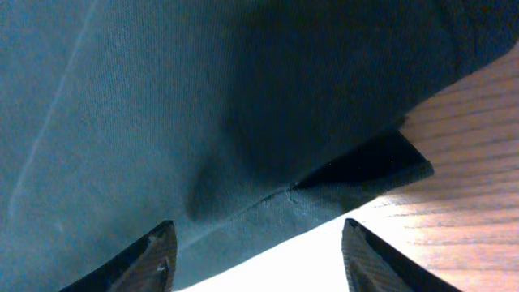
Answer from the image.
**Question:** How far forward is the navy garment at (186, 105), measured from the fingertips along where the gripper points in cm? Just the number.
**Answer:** 4.3

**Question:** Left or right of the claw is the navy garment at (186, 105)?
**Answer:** left

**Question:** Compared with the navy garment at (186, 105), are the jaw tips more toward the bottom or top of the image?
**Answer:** bottom

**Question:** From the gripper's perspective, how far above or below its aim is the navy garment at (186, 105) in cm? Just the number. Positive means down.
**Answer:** -3.8

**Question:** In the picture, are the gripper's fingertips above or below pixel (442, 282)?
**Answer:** above

